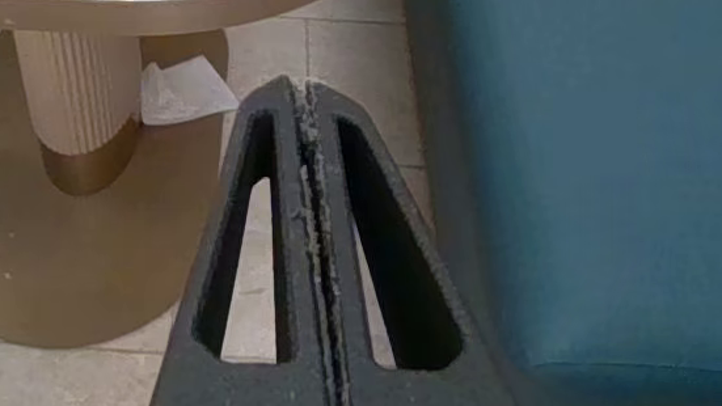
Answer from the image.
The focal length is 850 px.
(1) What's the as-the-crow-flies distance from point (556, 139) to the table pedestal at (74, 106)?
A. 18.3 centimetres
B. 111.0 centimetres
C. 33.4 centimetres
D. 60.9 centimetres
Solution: D.
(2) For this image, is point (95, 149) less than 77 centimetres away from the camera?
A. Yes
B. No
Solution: B.
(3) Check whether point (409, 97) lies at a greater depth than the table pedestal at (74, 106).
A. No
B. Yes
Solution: B.
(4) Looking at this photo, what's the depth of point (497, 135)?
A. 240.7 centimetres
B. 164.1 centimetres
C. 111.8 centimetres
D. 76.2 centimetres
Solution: D.
